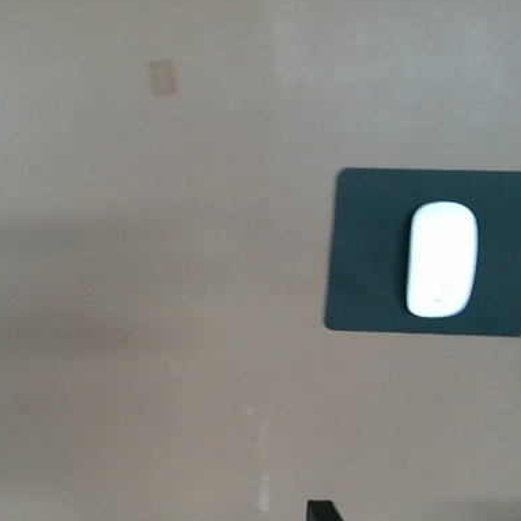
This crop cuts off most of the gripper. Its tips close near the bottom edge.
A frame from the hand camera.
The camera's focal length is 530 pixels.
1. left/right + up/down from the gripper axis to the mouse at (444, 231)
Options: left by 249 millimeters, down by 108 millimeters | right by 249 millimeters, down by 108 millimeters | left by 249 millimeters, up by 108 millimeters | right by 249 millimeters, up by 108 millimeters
right by 249 millimeters, up by 108 millimeters
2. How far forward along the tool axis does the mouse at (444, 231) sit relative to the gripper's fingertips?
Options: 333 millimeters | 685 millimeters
333 millimeters
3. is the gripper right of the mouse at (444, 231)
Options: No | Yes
No
